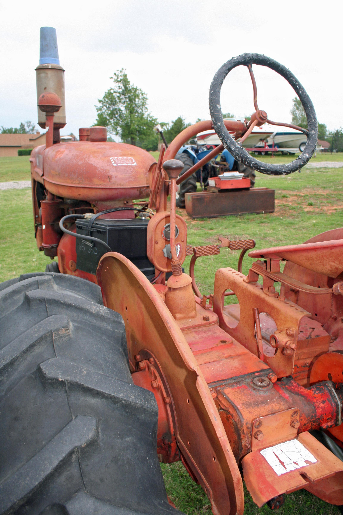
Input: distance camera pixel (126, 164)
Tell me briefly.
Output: It's roughly 1.82 metres from the lens.
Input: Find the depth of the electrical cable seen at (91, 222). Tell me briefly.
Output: 1.71 metres, roughly.
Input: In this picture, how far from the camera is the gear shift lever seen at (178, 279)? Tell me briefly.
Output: That's 1.50 metres.
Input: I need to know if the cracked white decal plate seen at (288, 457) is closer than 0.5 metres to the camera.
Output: no
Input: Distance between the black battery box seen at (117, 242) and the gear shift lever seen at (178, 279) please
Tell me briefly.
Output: roughly 0.28 metres
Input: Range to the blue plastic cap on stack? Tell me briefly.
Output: The blue plastic cap on stack sits about 2.38 metres away.
